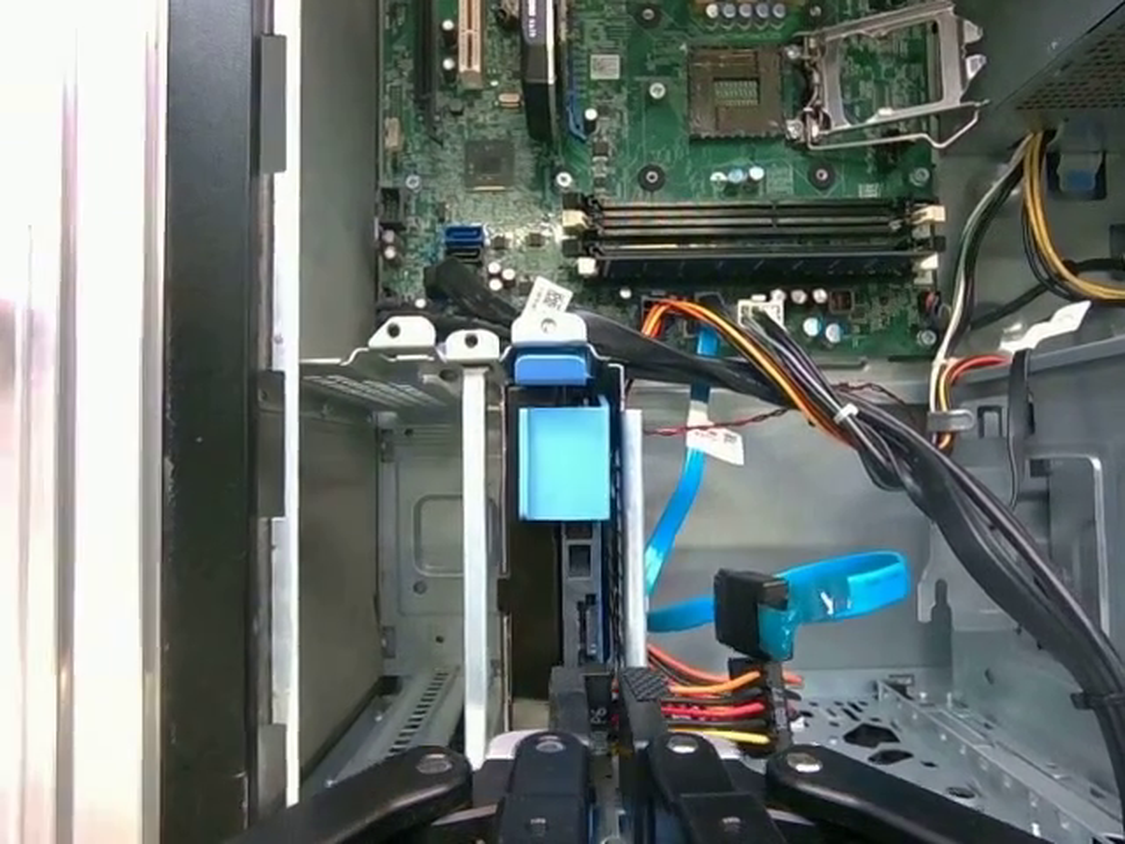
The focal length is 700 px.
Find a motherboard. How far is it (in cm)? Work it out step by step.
Position in the image: (616, 150)
Endpoints: (380, 180), (932, 180)
Apparent span = 932 − 380 = 552 px
Physical span ≈ 24.2 cm
Distance from the camera = focal length × physical span ÷ apparent span = 700 × 24.2 ÷ 552 = 30.7 cm
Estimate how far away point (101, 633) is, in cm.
31.9
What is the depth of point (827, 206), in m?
0.298
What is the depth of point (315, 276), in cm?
22.2
